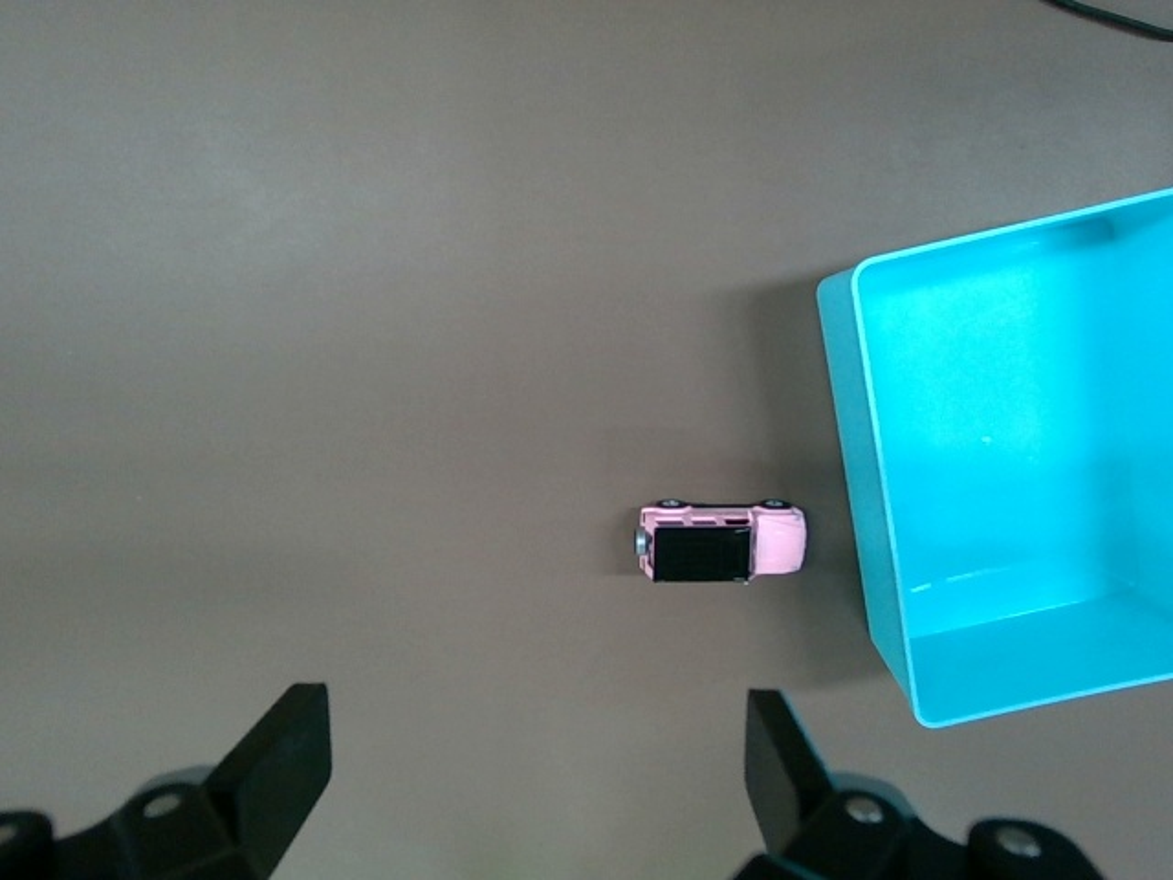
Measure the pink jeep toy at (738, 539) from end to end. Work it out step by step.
Real size ≈ 12.6 cm
Edges: (635, 539), (805, 539)
Size in the image = 805 − 635 = 170 px
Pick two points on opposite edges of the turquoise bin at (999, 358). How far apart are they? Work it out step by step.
Real size ≈ 32.3 cm
Edges: (993, 232), (1066, 698)
Size in the image = √((1066 − 993)² + (698 − 232)²) = 472 px
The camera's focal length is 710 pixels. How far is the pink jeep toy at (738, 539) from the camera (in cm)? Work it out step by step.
Depth = focal length × real size ÷ size in the image = 710 × 12.6 ÷ 170 = 52.6 cm
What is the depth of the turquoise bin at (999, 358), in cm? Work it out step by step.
Depth = focal length × real size ÷ size in the image = 710 × 32.3 ÷ 472 = 48.6 cm
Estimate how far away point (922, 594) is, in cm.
56.4
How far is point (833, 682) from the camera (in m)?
0.585
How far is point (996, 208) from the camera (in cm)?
51.6
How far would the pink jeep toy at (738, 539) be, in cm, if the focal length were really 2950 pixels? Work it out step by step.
Depth = focal length × real size ÷ size in the image = 2950 × 12.6 ÷ 170 = 218.6 cm
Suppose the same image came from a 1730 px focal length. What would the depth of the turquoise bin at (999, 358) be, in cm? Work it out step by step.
Depth = focal length × real size ÷ size in the image = 1730 × 32.3 ÷ 472 = 118.4 cm
